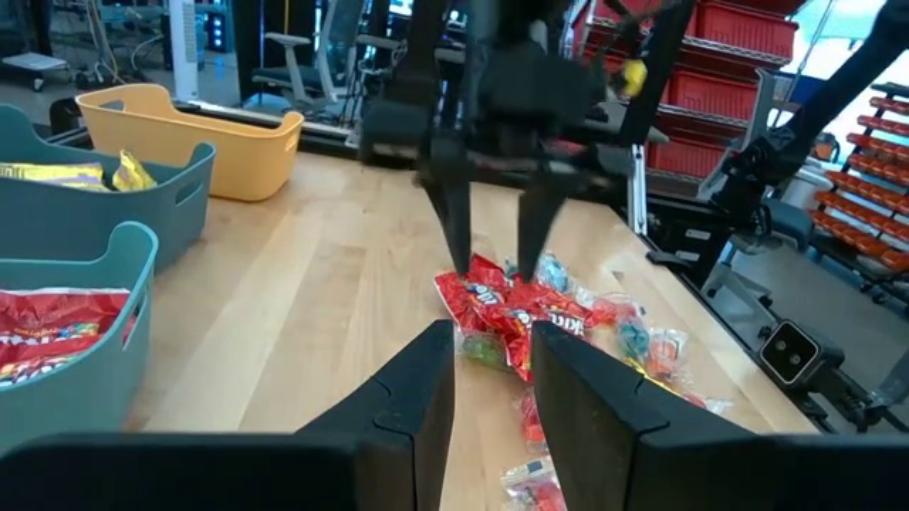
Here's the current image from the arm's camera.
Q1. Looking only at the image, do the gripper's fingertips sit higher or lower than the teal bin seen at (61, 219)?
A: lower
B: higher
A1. A

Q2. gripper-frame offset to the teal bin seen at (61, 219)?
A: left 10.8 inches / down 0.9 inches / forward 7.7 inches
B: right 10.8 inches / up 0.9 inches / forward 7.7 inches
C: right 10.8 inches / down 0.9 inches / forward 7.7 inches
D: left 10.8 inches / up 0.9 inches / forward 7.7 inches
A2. A

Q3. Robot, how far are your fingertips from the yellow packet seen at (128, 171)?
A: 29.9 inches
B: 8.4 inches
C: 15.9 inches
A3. C

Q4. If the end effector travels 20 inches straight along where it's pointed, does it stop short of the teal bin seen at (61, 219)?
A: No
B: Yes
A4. A

